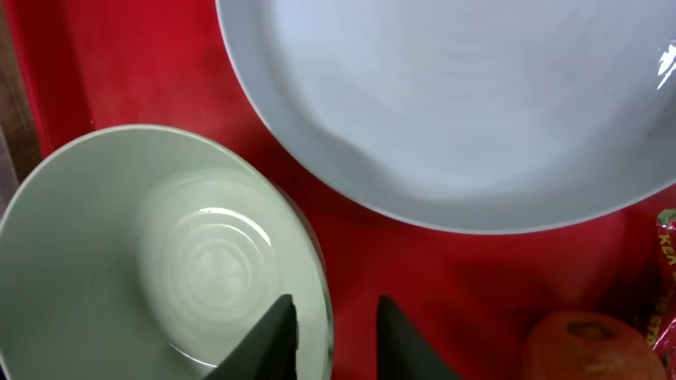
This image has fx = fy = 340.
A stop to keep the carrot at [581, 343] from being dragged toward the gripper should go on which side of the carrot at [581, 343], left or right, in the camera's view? left
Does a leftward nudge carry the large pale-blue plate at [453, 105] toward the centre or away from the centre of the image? toward the centre
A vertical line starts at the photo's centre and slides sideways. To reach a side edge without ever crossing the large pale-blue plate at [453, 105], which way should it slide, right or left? left
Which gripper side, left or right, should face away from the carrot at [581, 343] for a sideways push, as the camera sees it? left
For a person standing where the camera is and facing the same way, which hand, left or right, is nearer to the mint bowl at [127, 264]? left
